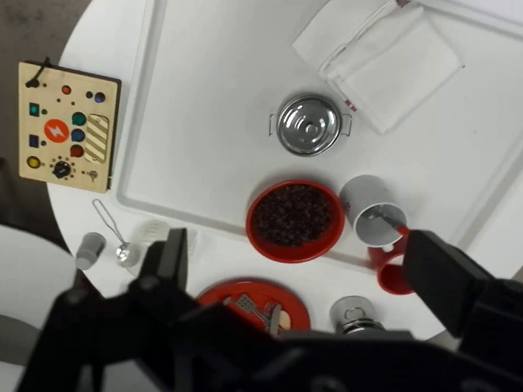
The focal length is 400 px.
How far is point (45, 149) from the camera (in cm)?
68.4
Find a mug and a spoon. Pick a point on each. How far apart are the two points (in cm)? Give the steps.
Mug: at (360, 191), depth: about 64.9 cm
Spoon: at (387, 219), depth: about 64.9 cm
Difference across the image: about 6.4 cm
Depth difference = 64.9 - 64.9 = 0.0 cm
Total distance = sqrt(difference across the image^2 + depth difference^2) = sqrt(6.4^2 + 0.0^2) = 6.4 cm
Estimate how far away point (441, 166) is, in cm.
67.1
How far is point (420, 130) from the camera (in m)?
0.642
